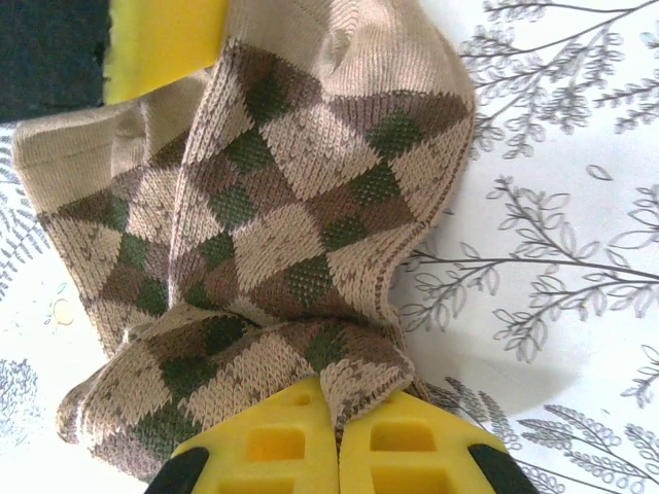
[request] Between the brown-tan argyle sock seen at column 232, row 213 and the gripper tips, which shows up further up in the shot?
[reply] The brown-tan argyle sock seen at column 232, row 213 is further up in the shot.
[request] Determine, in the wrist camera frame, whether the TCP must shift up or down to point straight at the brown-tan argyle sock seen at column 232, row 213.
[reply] It's up.
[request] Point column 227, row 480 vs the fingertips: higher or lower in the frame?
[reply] Point column 227, row 480 is lower in the frame.
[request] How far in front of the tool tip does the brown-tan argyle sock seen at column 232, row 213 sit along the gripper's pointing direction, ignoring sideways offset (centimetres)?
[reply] 3.8 centimeters in the pointing direction.
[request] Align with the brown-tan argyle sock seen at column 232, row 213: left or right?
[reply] Easy: left.
